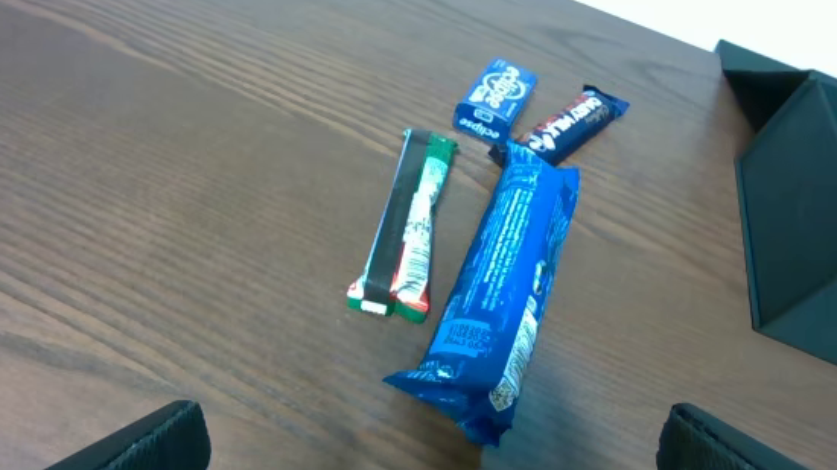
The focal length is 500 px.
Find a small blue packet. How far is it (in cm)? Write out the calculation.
Position in the image: (492, 104)
Edges: (470, 88), (519, 113)
Size in pixels = √((519 - 470)² + (113 - 88)²) = 55 px
Actual size ≈ 3.8 cm
Depth = focal length × actual size / size in pixels = 500 × 3.8 / 55 = 34.5 cm
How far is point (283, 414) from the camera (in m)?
0.206
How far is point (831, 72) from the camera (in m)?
0.524
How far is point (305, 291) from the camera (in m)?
0.244
